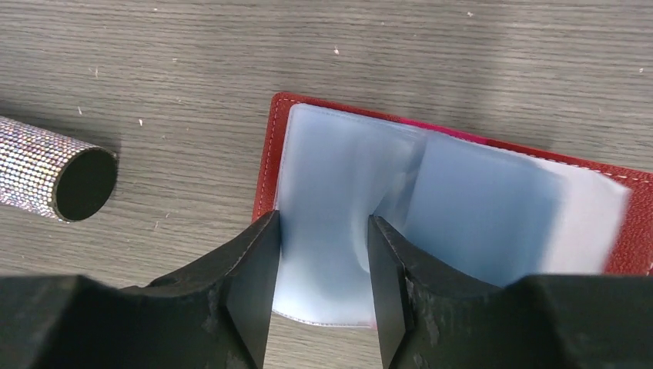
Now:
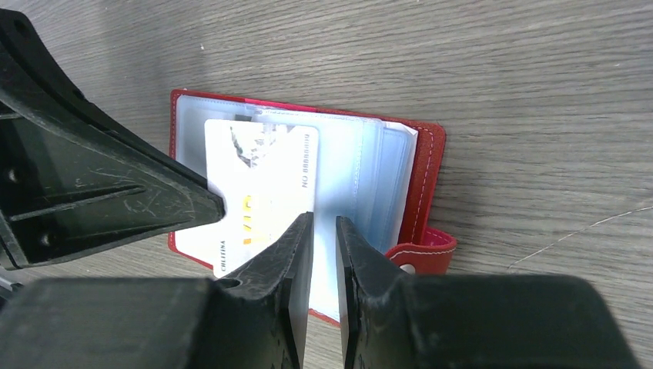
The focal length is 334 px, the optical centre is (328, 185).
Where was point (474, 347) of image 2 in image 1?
on the gripper
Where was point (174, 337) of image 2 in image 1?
on the gripper
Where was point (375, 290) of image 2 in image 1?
on the gripper
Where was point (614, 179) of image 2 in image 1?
out of view
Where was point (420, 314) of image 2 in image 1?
on the gripper
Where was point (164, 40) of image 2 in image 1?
[265, 25]
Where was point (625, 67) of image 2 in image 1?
out of view
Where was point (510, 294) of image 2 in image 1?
on the gripper
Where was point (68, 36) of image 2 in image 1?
out of view
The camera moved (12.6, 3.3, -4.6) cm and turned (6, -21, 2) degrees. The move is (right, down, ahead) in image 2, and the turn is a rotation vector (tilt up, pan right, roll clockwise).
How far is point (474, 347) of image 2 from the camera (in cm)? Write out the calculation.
Same point in image 1: it moves with the camera, so can't triangulate
Depth ~ 3.0 cm
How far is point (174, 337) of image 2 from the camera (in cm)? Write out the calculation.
Same point in image 1: it moves with the camera, so can't triangulate
Depth ~ 3.1 cm
